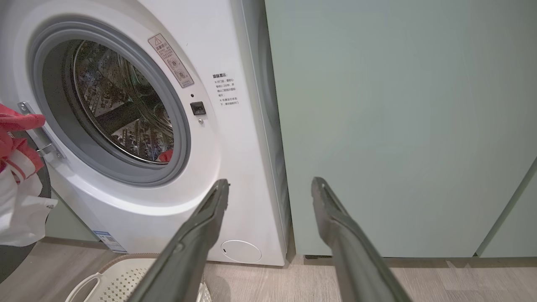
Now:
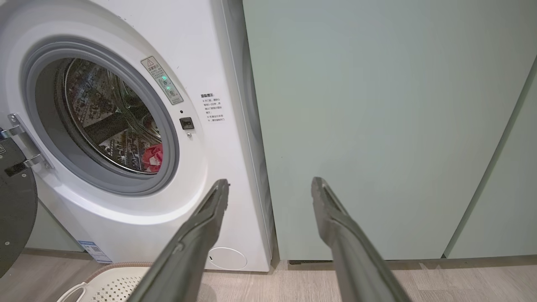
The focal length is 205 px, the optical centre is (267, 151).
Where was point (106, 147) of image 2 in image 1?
[119, 136]
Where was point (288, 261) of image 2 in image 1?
[304, 256]
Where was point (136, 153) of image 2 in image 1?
[149, 143]
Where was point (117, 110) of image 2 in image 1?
[129, 99]
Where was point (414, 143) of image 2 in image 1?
[453, 128]
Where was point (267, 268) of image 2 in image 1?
[282, 262]
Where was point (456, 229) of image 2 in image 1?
[492, 226]
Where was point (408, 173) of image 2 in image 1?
[444, 162]
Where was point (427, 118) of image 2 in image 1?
[471, 99]
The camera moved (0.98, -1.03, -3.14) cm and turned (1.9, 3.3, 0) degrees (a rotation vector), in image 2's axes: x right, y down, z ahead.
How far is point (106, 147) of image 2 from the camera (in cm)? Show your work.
In image 1: (119, 136)
Lens distortion: small
Without the rotation = (119, 136) rotated by (-1.9, -3.3, 0) degrees = (101, 142)
Parallax in x = 101 - 106 = -5 px, too small to triangulate
Estimated depth ≈ 57.4 cm
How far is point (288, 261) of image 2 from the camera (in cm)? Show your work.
In image 1: (304, 256)
Lens distortion: small
Without the rotation = (304, 256) rotated by (-1.9, -3.3, 0) degrees = (292, 264)
Parallax in x = 292 - 288 = 4 px, too small to triangulate
Estimated depth ≈ 62.0 cm
